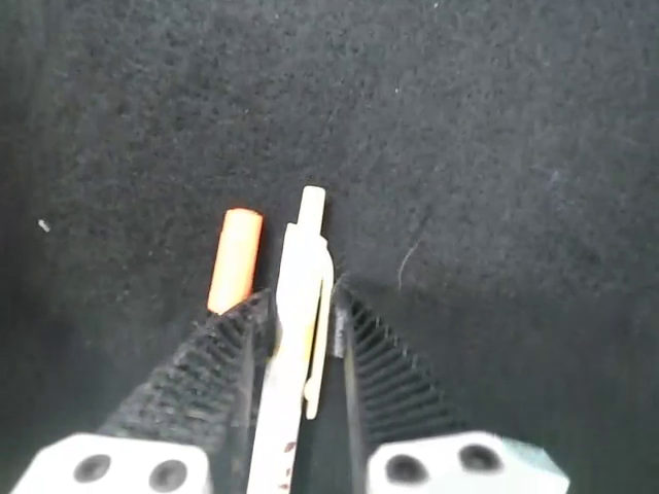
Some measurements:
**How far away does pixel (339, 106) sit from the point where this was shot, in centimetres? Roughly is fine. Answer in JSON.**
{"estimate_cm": 12}

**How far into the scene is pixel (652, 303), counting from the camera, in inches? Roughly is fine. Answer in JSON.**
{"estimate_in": 5}

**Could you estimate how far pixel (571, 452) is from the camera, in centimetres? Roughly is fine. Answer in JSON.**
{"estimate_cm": 12}

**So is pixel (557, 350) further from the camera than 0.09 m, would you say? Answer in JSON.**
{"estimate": true}

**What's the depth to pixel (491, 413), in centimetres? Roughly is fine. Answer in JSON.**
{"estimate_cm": 13}

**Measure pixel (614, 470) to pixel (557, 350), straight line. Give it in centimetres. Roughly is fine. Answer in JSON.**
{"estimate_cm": 4}

